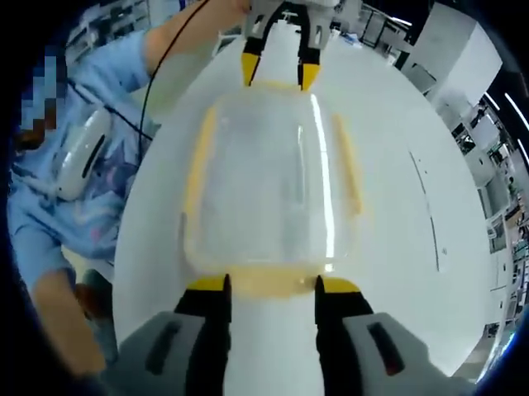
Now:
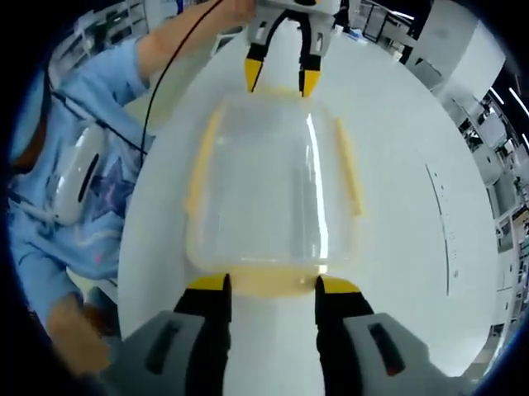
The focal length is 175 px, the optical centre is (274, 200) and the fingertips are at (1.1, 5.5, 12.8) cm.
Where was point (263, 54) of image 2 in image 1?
[260, 47]
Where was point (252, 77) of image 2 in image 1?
[249, 70]
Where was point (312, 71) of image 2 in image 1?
[311, 64]
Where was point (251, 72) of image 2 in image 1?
[248, 65]
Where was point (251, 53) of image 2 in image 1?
[248, 47]
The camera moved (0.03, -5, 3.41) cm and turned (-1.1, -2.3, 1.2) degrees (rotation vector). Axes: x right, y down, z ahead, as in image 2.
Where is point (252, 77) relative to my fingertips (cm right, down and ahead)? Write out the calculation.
Match in image 1: (249, 70)
Lens distortion: too large to triangulate
Depth ≈ 16.7 cm
Right of the camera ≈ -2.6 cm
Down from the camera ≈ -14.6 cm
Offset = (right, down, depth) - fingertips = (-2.6, -14.6, 16.7) - (1.1, 5.5, 12.8) = (-3.7, -20.1, 3.9) cm
Between the fingers? no
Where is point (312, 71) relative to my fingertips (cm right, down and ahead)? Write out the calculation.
Match in image 1: (311, 64)
Lens distortion: too large to triangulate
Depth ≈ 16.3 cm
Right of the camera ≈ 4.6 cm
Down from the camera ≈ -15.5 cm
Offset = (right, down, depth) - fingertips = (4.6, -15.5, 16.3) - (1.1, 5.5, 12.8) = (3.5, -21.0, 3.5) cm
Between the fingers? no
